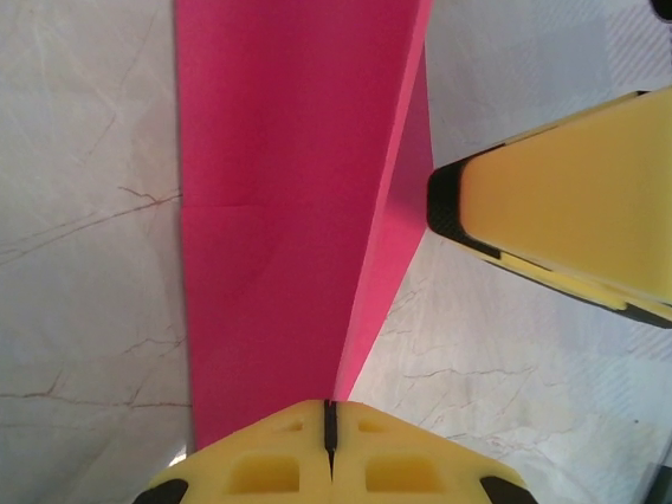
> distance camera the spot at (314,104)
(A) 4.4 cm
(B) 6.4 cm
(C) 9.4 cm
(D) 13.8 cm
(C)
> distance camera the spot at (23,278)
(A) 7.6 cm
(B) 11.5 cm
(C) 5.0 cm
(A)
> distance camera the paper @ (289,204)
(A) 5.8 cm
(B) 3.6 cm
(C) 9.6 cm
(C)
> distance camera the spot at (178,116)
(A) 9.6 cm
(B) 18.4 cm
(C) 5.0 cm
(A)
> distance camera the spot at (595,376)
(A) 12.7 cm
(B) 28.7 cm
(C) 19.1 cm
(B)
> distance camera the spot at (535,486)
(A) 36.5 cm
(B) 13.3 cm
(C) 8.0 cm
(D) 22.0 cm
(D)
